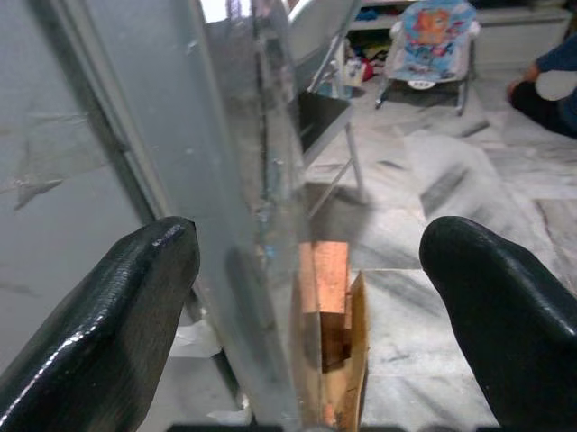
How much farther the point at (x=389, y=361) is than the point at (x=128, y=372) from the camera: seven hundred ninety-five millimetres.
In the depth comparison of the point at (x=366, y=244) and the point at (x=242, y=206), the closer one is the point at (x=242, y=206).
Going straight from the point at (x=128, y=372) to the point at (x=242, y=206) covers one hundred two millimetres.
When the point at (x=120, y=301) and the point at (x=395, y=243) are compared by camera distance, the farther is the point at (x=395, y=243).
